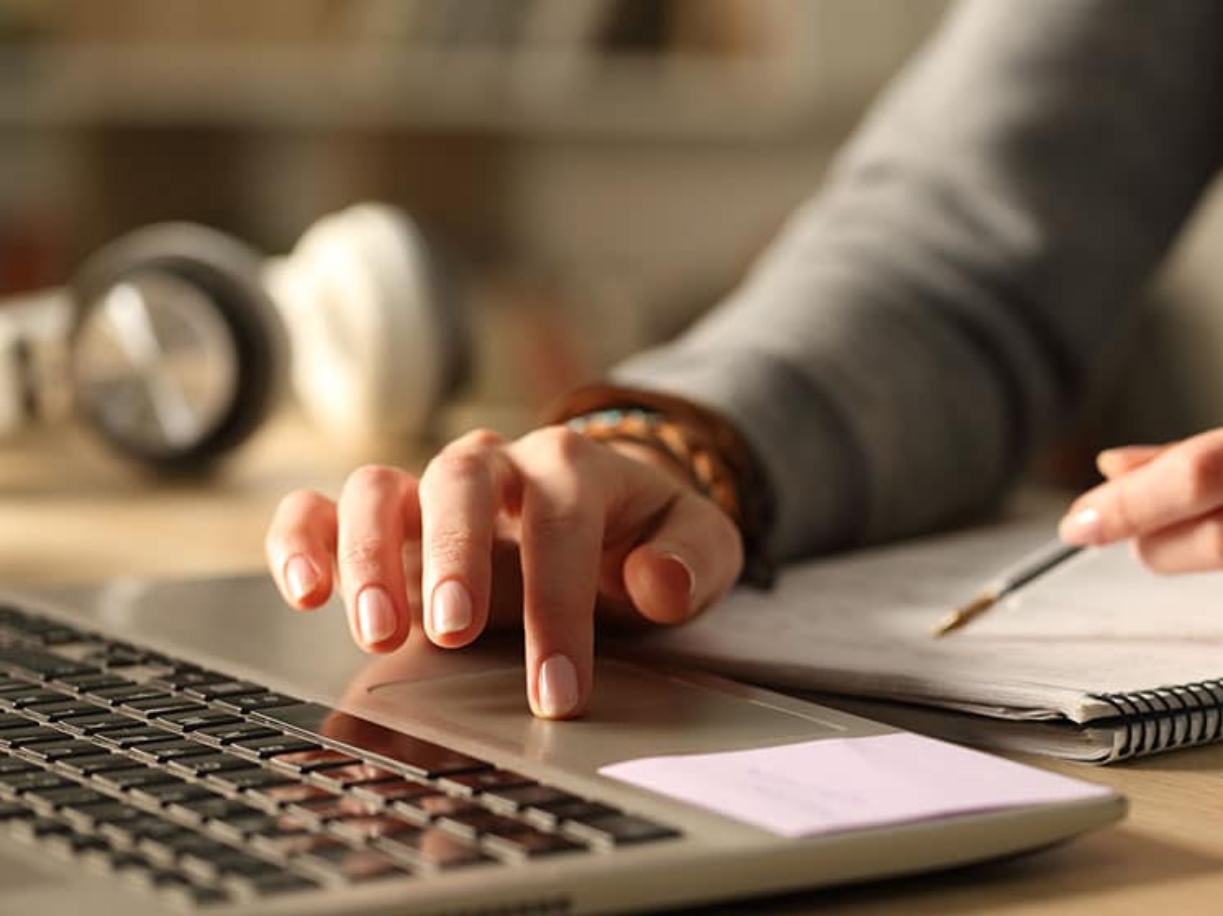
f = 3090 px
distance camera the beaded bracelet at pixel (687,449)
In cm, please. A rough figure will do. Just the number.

73

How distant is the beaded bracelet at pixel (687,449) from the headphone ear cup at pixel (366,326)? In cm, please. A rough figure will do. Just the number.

29

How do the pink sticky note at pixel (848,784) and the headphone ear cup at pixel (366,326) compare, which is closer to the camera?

pink sticky note

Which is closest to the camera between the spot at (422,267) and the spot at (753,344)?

spot at (753,344)

